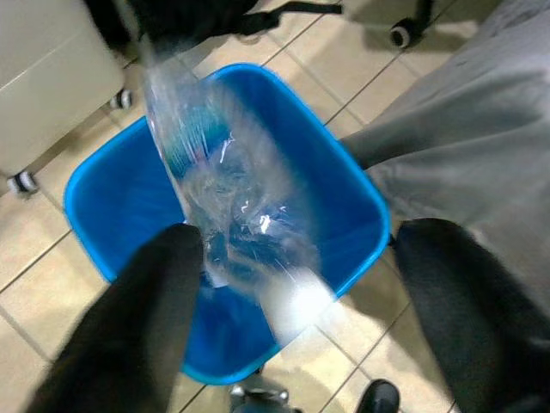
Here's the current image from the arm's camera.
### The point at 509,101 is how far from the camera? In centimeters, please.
28.3 centimeters

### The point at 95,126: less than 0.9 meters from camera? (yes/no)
yes

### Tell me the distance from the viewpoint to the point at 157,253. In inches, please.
3.1 inches

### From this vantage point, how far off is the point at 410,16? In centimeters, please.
82.5 centimeters

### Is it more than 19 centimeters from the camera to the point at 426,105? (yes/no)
yes

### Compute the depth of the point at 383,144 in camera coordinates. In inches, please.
16.8 inches

